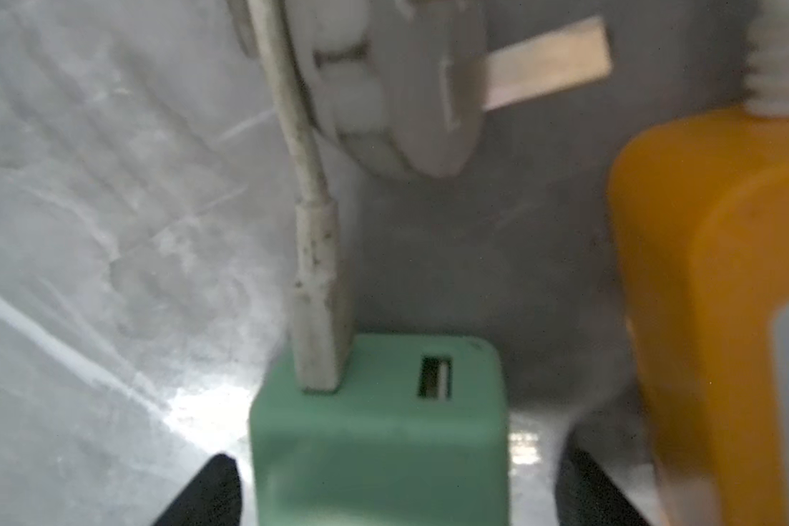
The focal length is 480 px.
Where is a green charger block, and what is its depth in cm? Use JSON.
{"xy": [379, 461], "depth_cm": 7.0}
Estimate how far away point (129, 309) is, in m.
0.10
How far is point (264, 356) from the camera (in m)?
0.10
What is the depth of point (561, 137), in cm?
8.1
